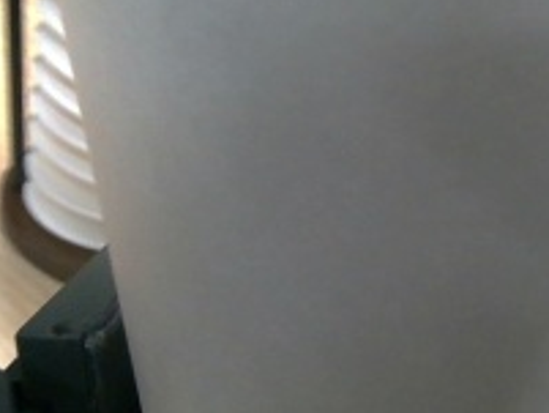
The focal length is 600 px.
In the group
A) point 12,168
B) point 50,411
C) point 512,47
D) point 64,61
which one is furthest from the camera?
point 12,168

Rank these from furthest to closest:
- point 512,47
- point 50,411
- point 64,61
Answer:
point 64,61 → point 50,411 → point 512,47

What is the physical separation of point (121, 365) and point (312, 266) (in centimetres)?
3.8

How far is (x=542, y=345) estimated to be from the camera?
0.147 feet

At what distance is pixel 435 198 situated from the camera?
0.041 meters

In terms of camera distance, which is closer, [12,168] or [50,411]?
[50,411]

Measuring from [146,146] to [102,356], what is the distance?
3.2 cm

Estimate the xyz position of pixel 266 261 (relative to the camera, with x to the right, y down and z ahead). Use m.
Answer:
(0.000, 0.004, 0.047)

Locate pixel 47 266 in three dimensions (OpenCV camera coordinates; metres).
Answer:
(-0.091, 0.025, 0.254)

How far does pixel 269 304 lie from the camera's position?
0.049 meters

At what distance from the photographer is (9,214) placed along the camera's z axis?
26.5cm

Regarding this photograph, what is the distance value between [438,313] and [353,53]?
0.068 ft

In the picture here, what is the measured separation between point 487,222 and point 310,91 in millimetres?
16

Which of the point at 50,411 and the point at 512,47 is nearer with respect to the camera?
the point at 512,47

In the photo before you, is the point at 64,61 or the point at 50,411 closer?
the point at 50,411

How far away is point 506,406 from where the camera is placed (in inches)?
1.87

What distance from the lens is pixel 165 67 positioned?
0.147 feet

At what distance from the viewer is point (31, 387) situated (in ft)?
0.230

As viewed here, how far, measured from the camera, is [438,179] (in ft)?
0.133

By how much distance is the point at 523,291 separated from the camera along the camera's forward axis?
43 millimetres

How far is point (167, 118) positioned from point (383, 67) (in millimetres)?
17

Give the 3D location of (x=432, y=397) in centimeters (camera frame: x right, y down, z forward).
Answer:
(1.3, 1.6, 4.8)
